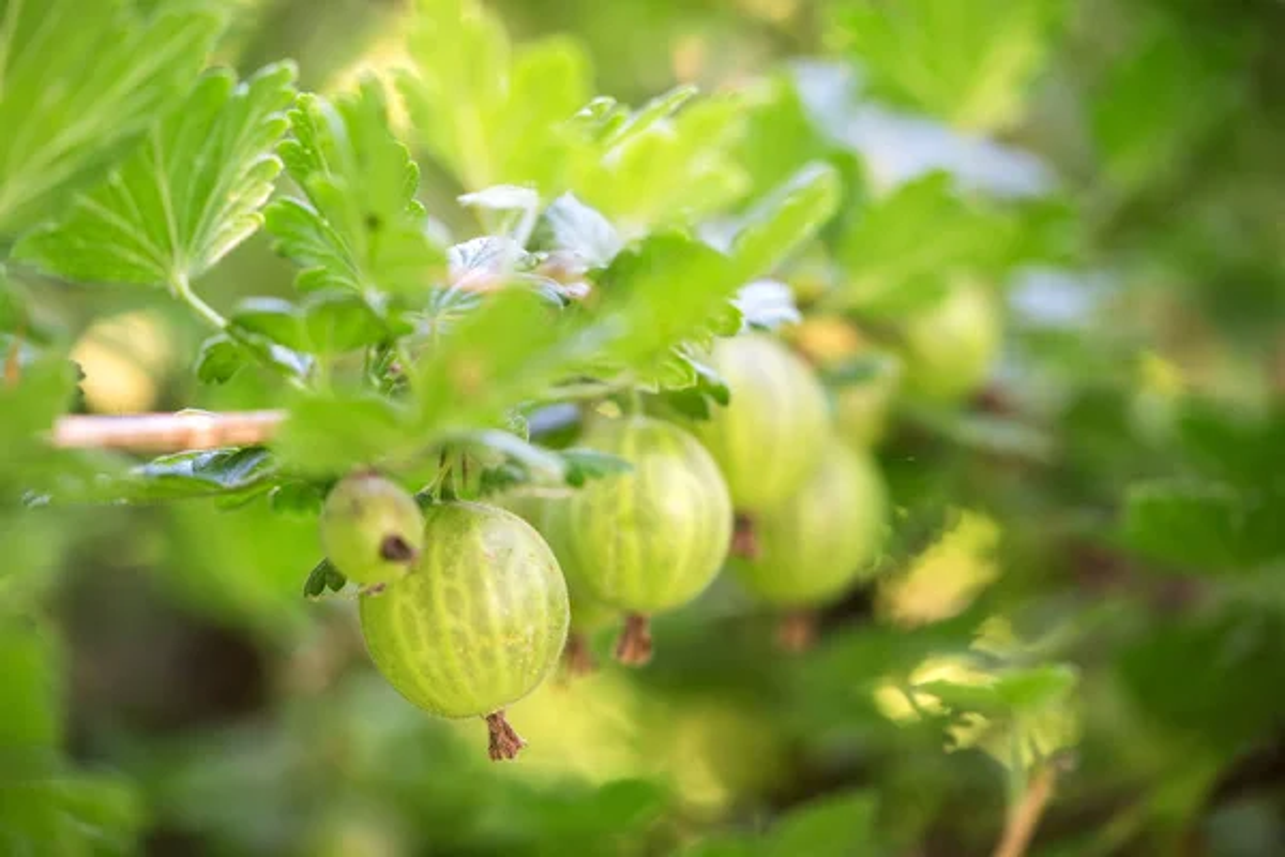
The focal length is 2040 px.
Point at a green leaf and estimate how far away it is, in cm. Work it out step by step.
Pixel: (176, 189)
Edges: (67, 277), (294, 76)
Apparent span = sqrt((294 - 67)^2 + (277 - 76)^2) = 303 px
True span ≈ 2.7 cm
Depth = focal length * true span / apparent span = 2040 * 2.7 / 303 = 18.2 cm
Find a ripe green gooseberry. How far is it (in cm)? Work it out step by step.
Pixel: (472, 618)
Edges: (452, 716), (493, 508)
Apparent span = sqrt((493 - 452)^2 + (716 - 508)^2) = 212 px
True span ≈ 1.8 cm
Depth = focal length * true span / apparent span = 2040 * 1.8 / 212 = 17.3 cm
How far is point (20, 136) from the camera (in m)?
0.164
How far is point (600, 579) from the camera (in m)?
0.199
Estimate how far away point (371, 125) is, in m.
0.155
